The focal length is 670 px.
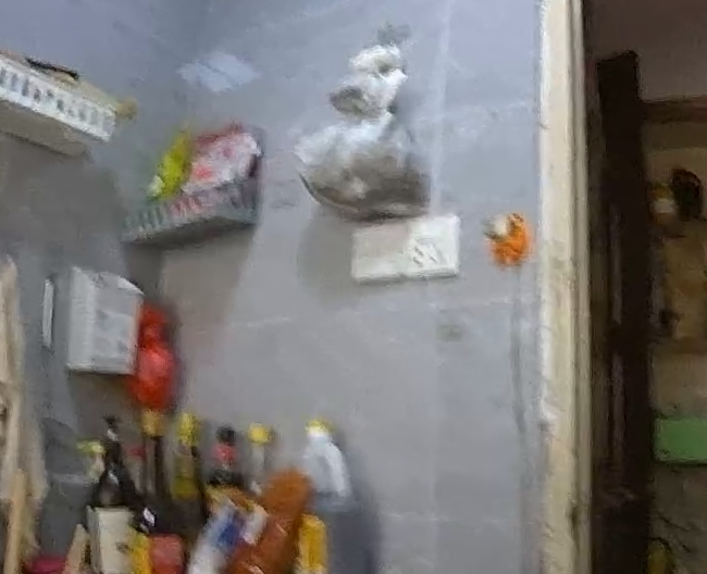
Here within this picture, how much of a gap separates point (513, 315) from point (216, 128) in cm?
72.7

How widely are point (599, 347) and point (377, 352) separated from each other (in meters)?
0.33

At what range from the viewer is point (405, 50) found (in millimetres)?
1092

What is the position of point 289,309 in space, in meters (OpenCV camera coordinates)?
(-0.104, 0.034, 1.095)

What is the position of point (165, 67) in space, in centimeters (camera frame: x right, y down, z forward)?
(-41.2, -46.4, 132.4)

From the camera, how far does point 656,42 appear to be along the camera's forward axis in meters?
2.05

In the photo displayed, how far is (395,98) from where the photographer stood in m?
1.06

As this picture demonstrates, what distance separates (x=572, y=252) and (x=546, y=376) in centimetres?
17.7

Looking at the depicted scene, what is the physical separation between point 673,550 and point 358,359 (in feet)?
4.77

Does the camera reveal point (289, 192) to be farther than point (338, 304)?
Yes

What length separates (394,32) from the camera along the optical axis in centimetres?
111.5

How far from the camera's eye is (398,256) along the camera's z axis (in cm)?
99.7

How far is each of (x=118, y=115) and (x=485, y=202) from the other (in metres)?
0.63

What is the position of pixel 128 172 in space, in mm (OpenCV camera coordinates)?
(-441, -232, 1237)

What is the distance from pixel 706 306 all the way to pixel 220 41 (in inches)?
64.38

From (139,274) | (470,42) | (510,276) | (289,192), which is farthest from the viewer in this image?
(139,274)

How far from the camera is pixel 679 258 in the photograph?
79.30 inches

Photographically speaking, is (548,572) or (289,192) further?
(289,192)

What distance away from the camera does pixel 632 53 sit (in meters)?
1.82

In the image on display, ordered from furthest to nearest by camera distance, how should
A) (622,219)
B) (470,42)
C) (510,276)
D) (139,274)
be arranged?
(622,219)
(139,274)
(470,42)
(510,276)

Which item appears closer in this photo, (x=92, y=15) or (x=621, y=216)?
(x=92, y=15)

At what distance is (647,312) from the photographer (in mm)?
1692

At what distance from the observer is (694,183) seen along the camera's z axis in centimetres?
199.6
